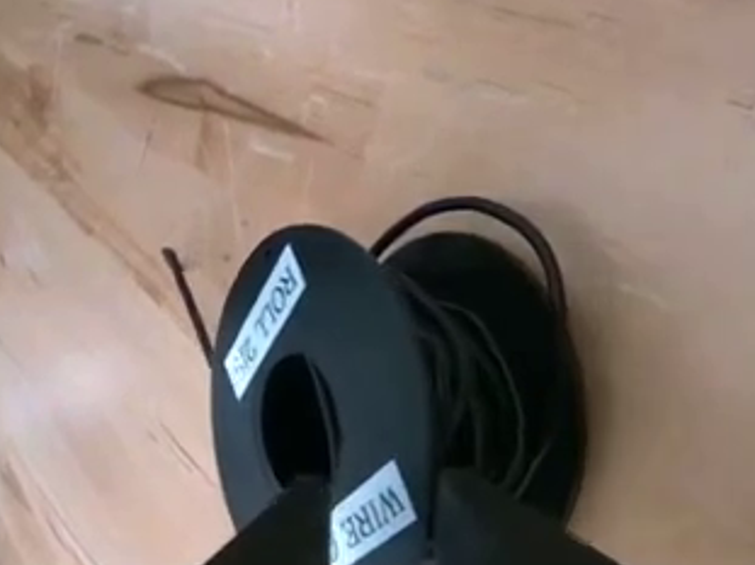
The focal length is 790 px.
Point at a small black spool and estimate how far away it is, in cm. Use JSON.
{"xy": [350, 372], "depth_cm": 11.7}
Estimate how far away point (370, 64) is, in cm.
16.5
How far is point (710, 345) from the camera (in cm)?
11.5
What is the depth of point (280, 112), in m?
0.19
